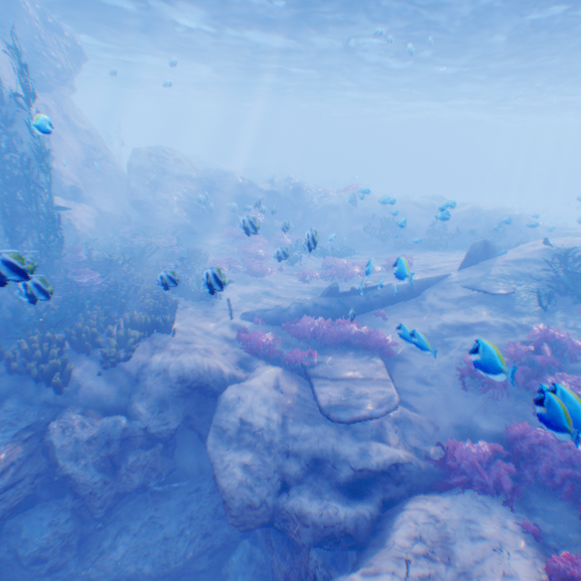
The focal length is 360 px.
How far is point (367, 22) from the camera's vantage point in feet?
60.5

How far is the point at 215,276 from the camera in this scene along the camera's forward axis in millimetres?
6673

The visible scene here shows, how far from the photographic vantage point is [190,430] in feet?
32.7

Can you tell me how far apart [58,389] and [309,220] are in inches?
776

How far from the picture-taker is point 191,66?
32.8 meters

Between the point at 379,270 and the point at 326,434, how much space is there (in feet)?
34.4

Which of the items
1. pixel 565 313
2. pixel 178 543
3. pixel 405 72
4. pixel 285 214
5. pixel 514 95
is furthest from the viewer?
pixel 514 95

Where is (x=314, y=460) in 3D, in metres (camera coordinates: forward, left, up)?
(8.35, -0.58, -3.78)

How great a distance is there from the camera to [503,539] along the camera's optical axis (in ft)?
21.2

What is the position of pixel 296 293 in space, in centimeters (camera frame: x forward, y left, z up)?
(1610, -33, -7)

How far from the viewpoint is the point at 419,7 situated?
52.6ft

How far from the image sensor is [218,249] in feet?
65.8

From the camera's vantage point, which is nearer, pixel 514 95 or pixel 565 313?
pixel 565 313

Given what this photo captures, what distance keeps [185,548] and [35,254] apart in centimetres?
1062

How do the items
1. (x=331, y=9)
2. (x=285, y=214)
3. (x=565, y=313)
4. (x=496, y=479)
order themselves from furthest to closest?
(x=285, y=214) > (x=331, y=9) > (x=565, y=313) > (x=496, y=479)

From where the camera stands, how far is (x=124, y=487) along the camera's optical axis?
897 cm

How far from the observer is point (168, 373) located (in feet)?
31.5

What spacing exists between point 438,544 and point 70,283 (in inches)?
497

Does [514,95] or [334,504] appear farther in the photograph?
[514,95]

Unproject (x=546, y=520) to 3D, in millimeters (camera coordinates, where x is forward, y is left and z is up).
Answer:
(6611, -4705, -4188)

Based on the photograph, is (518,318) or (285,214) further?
(285,214)

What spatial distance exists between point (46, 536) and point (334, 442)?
253 inches

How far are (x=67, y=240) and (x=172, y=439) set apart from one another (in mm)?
12874
